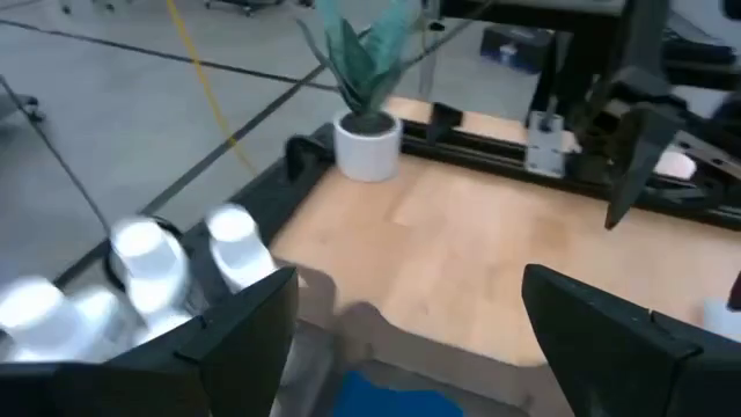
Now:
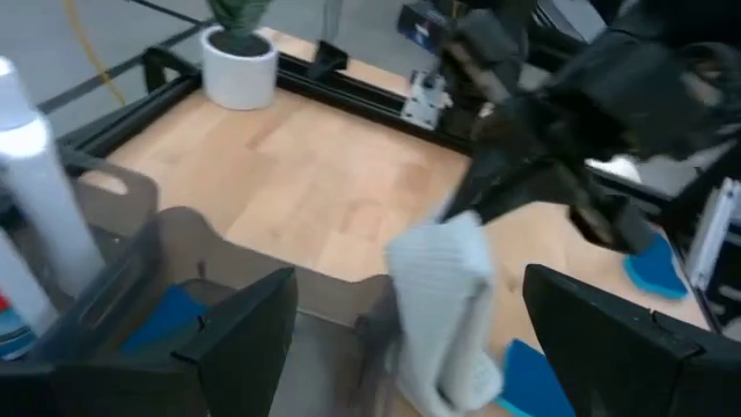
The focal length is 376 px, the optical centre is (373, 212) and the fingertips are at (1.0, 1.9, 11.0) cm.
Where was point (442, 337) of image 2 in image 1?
out of view
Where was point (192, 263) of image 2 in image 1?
[363, 346]
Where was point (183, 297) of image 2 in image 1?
[361, 380]
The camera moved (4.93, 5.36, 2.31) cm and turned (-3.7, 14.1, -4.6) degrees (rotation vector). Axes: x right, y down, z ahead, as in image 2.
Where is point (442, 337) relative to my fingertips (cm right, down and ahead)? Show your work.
Match in image 1: out of view, so can't triangulate
Depth by eye ≈ 21.8 cm
Right of the camera = (x - centre x) · depth / focal length = (442 - 373) · 21.8 / 376 = 4.0 cm
Down from the camera = (y - centre y) · depth / focal length = (337 - 212) · 21.8 / 376 = 7.2 cm
From the fingertips = (right, down, depth) - fingertips = (4.0, 7.2, 21.8) - (1.0, 1.9, 11.0) = (3.0, 5.3, 10.8) cm
Between the fingers? no
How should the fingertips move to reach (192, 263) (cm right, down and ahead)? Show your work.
Match in image 1: (363, 346)
Lens distortion: small
With the camera's turn undone = (363, 346) rotated by (3.7, -14.1, 4.6) degrees = (259, 319)
Shift in x = 259 - 192 = 67 px
Pixels from centre = 259 - 373 = -114 px
Depth = (focal length · move right - pixels from centre · move ahead) / shift = (376 · 4.93 - (-114) · 2.31) / 67 = (1853.68 - (-263.34)) / 67 = 2117.02 / 67 = 31.6 cm
Right of the camera = (x - centre x) · depth / focal length = (192 - 373) · 31.6 / 376 = -15.2 cm
Down from the camera = (y - centre y) · depth / focal length = (263 - 212) · 31.6 / 376 = 4.3 cm
From the fingertips = (right, down, depth) - fingertips = (-15.2, 4.3, 31.6) - (1.0, 1.9, 11.0) = (-16.2, 2.4, 20.6) cm
Between the fingers? no
